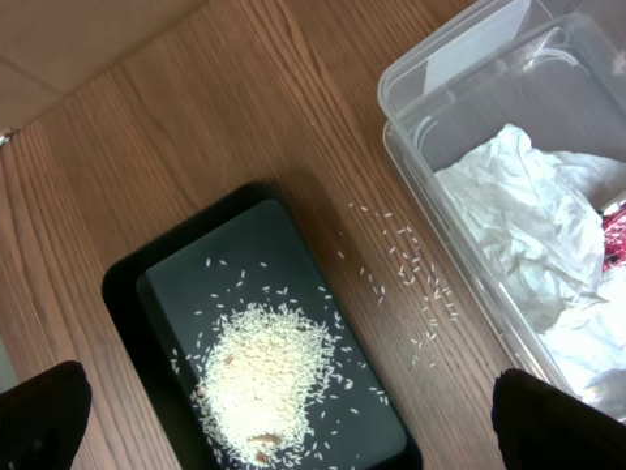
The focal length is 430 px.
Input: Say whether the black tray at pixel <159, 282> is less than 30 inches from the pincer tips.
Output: yes
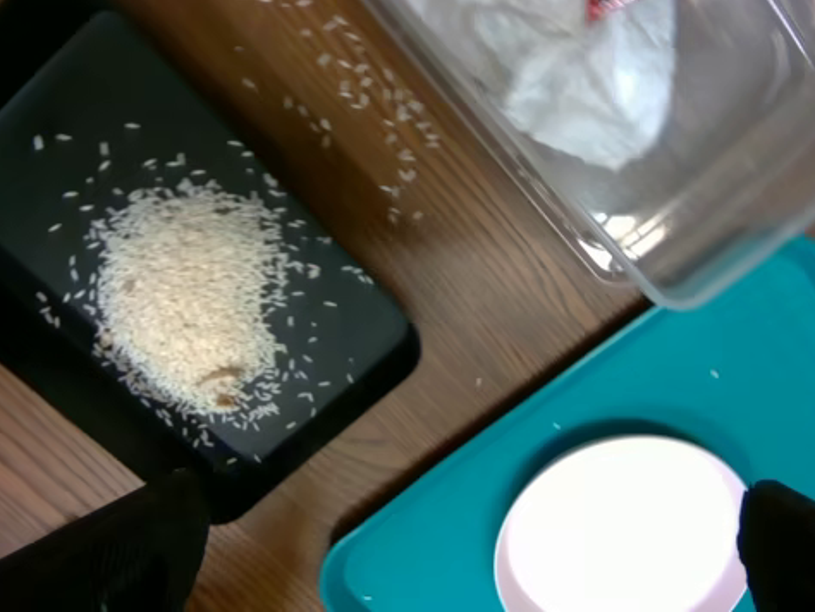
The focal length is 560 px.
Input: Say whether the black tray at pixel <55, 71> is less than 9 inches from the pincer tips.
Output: no
